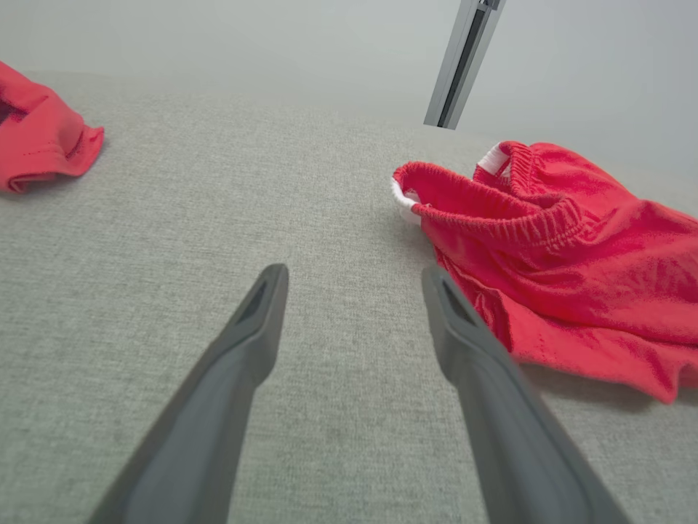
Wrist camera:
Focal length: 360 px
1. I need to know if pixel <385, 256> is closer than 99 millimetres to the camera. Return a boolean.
false
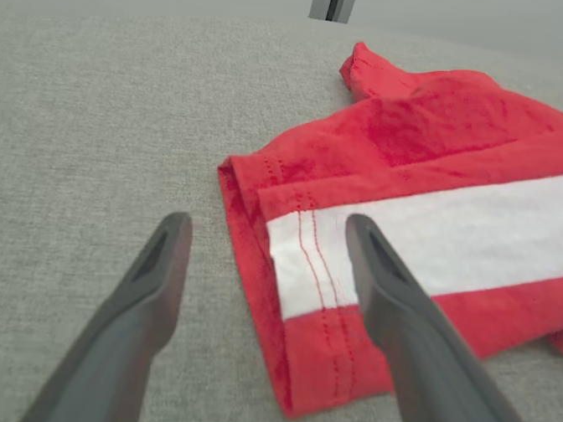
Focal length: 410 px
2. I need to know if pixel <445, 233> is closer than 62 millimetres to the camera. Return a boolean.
false
